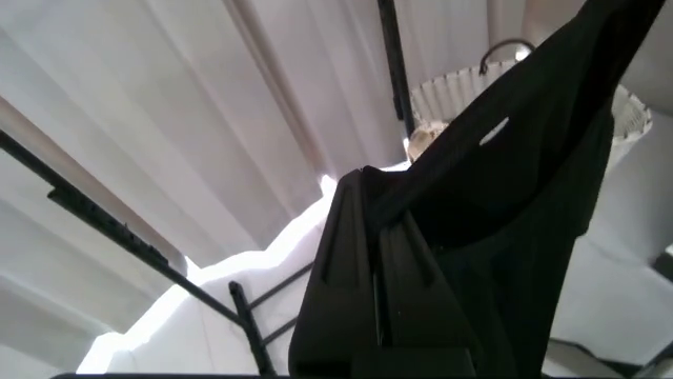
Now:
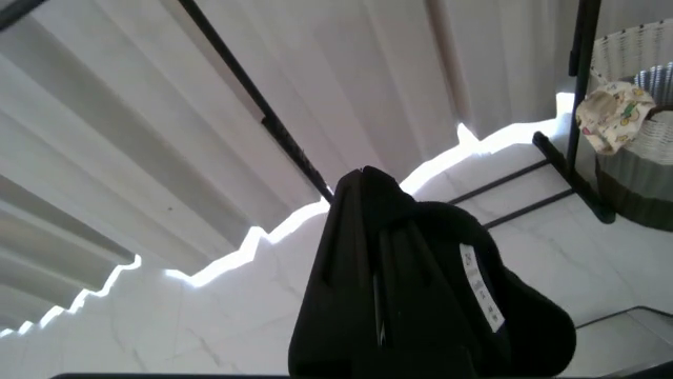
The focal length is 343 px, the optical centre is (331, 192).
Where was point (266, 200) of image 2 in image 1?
[111, 288]
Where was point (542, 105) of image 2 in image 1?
[392, 149]
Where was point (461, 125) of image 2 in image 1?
[324, 177]
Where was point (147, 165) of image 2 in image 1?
out of view
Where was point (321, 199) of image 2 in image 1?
[184, 275]
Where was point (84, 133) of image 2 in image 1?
out of view
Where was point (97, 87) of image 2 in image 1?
out of view
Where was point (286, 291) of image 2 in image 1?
out of view
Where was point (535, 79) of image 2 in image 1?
[381, 127]
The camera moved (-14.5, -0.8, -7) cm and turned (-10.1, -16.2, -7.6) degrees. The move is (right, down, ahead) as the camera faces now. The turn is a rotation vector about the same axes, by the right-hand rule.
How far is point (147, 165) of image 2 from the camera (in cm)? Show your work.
In image 1: out of view, so can't triangulate
Estimated depth ≈ 119.9 cm
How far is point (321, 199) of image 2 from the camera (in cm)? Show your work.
In image 1: (184, 275)
Lens distortion: small
Without the rotation = (184, 275) rotated by (10.1, 16.2, 7.6) degrees = (286, 197)
Shift in x = 286 - 321 = -35 px
Pixels from centre = 286 - 331 = -45 px
Depth = (focal length * move right - pixels from centre * move ahead) / shift = (343 * (-14.5) - (-45) * (-7)) / (-35) = (-4973.5 - 315) / (-35) = -5288.5 / (-35) = 151.1 cm
